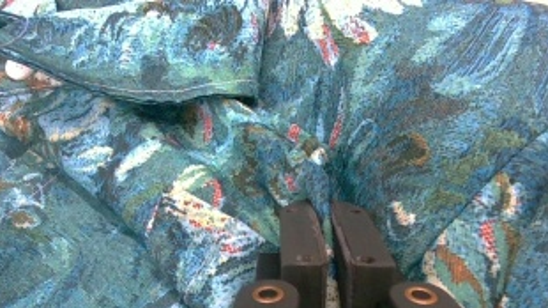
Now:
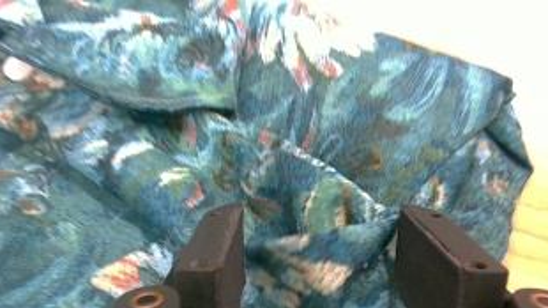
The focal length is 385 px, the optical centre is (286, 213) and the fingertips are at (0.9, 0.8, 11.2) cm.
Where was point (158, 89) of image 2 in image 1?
[164, 77]
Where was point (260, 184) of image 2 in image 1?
[294, 191]
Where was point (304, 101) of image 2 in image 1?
[331, 79]
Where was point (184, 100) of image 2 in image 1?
[193, 89]
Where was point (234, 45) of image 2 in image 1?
[253, 19]
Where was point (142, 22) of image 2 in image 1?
[148, 1]
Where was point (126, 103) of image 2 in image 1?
[124, 97]
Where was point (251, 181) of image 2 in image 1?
[281, 186]
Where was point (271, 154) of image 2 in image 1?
[305, 158]
